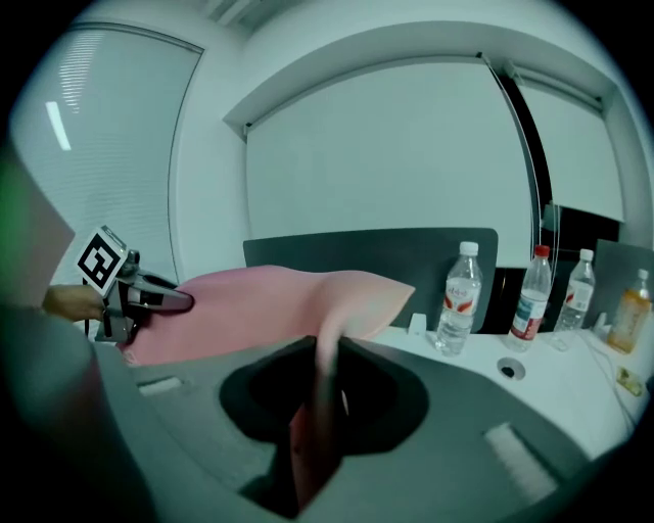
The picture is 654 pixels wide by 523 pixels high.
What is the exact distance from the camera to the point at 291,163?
63.6 cm

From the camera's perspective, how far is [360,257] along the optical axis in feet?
1.201

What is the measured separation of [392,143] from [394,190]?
170mm

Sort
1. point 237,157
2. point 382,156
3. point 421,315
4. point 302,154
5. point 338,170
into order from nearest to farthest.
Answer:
point 421,315
point 382,156
point 338,170
point 302,154
point 237,157

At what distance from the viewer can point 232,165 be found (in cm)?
75.0

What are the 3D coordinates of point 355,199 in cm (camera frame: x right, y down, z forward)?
(10.1, -22.0, 53.7)

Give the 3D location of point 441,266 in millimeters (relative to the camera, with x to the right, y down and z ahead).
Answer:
(238, 13, 278)

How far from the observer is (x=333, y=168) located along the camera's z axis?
1.803ft

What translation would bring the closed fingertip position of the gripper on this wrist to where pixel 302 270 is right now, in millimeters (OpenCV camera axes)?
(-67, -22, 358)

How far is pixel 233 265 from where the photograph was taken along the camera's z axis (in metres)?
0.800

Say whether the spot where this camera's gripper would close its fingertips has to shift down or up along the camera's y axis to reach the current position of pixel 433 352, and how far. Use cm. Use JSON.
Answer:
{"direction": "down", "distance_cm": 14.5}

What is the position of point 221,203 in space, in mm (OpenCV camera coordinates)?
(-580, -308, 720)

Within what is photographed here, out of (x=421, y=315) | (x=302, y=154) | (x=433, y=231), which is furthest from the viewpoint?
(x=302, y=154)

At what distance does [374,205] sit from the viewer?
509 mm

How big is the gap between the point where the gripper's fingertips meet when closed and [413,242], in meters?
0.283

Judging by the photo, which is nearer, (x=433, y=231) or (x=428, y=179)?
(x=433, y=231)

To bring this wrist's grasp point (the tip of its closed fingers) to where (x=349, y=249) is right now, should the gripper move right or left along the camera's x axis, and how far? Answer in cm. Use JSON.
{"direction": "right", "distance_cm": 6.2}

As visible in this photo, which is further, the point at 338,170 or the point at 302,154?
the point at 302,154

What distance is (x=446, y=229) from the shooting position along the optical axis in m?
0.260

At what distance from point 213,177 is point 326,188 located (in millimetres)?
641

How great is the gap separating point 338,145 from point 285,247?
0.446 metres

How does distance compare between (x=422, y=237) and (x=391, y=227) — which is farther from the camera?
(x=391, y=227)

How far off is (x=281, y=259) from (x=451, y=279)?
0.464 m

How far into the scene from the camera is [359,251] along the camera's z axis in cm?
36.4

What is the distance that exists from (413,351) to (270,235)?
2.539 ft

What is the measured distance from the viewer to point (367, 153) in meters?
0.479

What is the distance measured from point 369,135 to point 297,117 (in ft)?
1.260
